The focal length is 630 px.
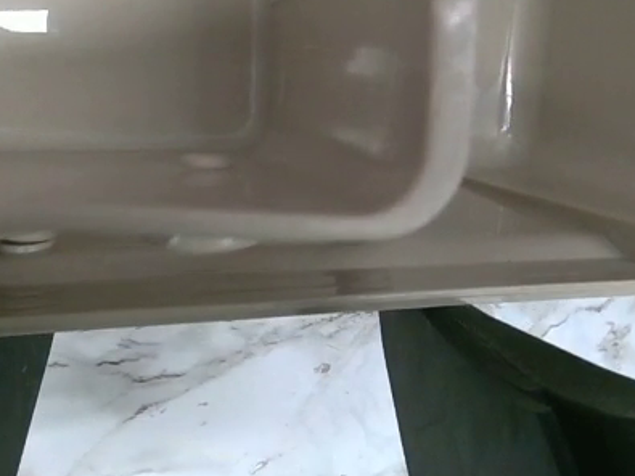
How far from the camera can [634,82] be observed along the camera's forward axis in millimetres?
187

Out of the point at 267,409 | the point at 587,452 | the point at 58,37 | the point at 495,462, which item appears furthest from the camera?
the point at 267,409

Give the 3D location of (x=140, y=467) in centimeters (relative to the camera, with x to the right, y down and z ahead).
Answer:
(-6.3, 8.1, 22.1)

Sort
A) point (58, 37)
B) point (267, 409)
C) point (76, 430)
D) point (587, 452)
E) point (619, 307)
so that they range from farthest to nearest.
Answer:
point (619, 307)
point (267, 409)
point (76, 430)
point (58, 37)
point (587, 452)

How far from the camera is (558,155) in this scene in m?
0.213

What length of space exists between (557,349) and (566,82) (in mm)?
140

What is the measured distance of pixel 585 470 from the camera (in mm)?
66

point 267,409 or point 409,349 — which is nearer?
point 409,349

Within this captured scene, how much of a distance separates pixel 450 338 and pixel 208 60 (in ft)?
0.391

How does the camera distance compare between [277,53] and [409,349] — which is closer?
[409,349]

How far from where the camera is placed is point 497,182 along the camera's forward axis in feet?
0.726

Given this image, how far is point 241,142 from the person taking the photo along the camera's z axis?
0.631 feet

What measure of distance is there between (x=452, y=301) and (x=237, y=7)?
11.4 cm

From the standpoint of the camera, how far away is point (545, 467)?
74mm

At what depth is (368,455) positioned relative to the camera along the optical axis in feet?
0.820

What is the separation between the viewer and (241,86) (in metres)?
0.189

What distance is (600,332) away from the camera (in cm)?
27.2

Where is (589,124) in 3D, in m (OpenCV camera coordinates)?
(0.083, -0.035, 0.202)

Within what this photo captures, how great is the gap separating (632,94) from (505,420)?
5.44 inches

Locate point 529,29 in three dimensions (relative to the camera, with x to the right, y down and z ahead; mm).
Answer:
(72, -72, 220)

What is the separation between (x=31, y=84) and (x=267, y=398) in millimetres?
134

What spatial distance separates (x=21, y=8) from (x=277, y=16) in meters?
0.073

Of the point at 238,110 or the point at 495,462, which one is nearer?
the point at 495,462
